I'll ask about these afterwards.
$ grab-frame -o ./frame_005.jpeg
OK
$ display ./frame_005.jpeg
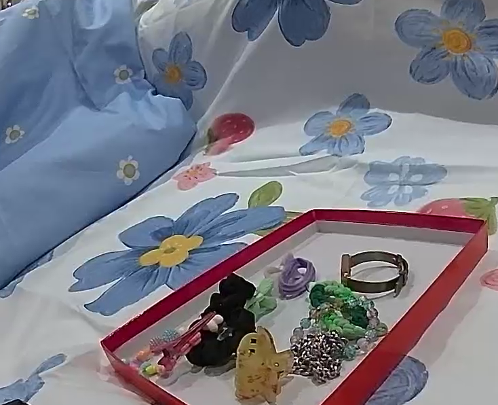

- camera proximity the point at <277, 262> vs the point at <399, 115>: the point at <277, 262>
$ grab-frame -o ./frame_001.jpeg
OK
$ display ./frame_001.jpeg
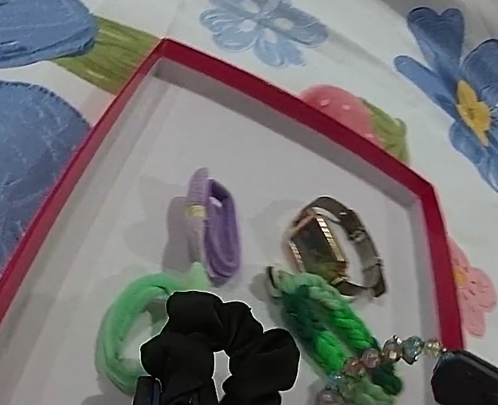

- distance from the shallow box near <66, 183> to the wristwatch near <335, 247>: 12.6 centimeters
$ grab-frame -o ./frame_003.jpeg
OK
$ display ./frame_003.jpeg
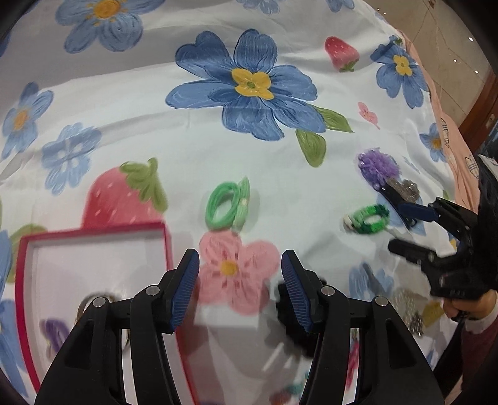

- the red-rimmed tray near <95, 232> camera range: 14.4 centimeters
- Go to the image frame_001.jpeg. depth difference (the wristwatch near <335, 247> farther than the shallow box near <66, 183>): 5.3 centimeters
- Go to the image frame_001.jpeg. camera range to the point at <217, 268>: 18.6 centimeters
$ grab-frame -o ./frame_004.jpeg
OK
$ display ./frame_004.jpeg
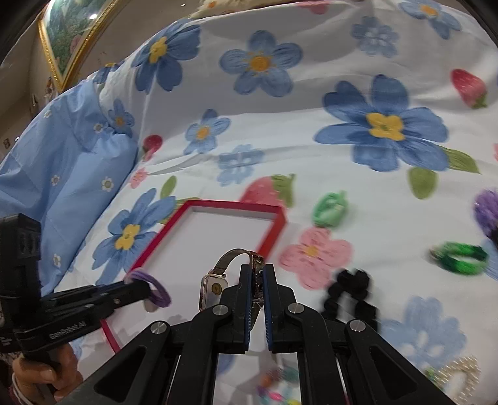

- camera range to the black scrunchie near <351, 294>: 14.4 centimeters
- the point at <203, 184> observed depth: 43.0 centimeters
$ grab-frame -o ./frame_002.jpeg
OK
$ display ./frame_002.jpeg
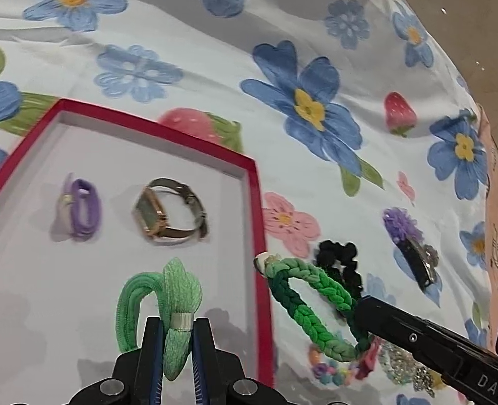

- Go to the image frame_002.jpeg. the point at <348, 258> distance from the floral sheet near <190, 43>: 37.0 centimeters
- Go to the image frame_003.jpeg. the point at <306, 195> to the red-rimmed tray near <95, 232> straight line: 22.6 centimeters
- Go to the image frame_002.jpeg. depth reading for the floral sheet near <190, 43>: 43.0 centimeters
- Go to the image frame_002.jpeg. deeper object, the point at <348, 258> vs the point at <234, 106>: the point at <234, 106>
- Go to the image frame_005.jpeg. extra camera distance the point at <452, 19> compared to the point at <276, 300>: 17.2 centimeters
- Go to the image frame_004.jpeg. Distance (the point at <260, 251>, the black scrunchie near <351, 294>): 11.2 centimeters
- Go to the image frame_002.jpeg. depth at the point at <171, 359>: 10.2 centimeters
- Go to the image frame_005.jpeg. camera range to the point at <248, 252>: 42.6 centimeters
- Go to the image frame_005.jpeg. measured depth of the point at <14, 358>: 36.6 centimeters
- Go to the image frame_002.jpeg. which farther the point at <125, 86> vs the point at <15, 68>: the point at <125, 86>
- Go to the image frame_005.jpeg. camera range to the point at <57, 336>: 38.2 centimeters
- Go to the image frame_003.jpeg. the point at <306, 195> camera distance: 20.9 centimeters
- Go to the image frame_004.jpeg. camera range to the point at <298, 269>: 20.9 centimeters
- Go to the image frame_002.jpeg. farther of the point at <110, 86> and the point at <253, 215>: the point at <110, 86>
